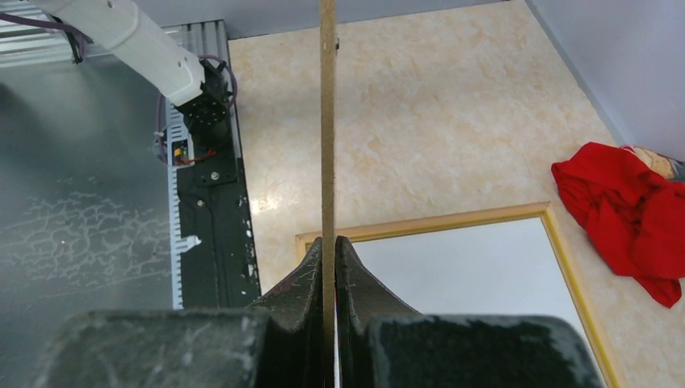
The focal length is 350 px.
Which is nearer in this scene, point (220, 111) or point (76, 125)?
point (220, 111)

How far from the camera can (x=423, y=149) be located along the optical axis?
2.131 ft

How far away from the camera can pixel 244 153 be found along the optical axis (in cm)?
63.6

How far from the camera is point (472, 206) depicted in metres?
0.60

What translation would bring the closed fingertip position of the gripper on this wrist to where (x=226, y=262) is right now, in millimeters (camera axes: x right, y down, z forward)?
(-179, 83, 401)

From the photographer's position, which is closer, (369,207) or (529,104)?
(369,207)

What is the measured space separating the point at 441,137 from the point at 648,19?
404 millimetres

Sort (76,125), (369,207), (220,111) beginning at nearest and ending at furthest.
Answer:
(220,111) → (369,207) → (76,125)

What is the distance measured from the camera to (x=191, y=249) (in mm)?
554

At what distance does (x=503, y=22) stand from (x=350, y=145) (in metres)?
0.49

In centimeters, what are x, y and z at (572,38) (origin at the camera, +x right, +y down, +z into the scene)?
(50.2, -34.5, 75.5)

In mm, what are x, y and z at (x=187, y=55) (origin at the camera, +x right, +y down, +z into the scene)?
(-218, -197, 486)

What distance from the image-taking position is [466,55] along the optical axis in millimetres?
751

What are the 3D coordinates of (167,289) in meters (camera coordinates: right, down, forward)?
(-0.266, 0.142, 0.528)

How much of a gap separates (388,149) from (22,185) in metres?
0.64

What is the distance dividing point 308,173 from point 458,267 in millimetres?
298

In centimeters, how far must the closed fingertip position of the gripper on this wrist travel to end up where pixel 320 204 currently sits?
45.2

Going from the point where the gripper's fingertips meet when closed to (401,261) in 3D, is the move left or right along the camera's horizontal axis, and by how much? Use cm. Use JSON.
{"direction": "right", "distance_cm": 9.9}

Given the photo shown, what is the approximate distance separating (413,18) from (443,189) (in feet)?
1.41

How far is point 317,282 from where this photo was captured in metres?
0.10

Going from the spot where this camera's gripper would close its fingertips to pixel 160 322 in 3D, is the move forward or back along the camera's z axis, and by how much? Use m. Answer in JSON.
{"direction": "back", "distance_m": 0.116}

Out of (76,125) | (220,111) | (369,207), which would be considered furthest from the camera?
(76,125)

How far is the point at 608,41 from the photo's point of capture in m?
0.68

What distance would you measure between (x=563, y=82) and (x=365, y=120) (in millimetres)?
434

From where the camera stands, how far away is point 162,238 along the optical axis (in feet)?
1.84

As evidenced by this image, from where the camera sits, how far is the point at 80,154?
0.62 meters

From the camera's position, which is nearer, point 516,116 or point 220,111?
point 220,111
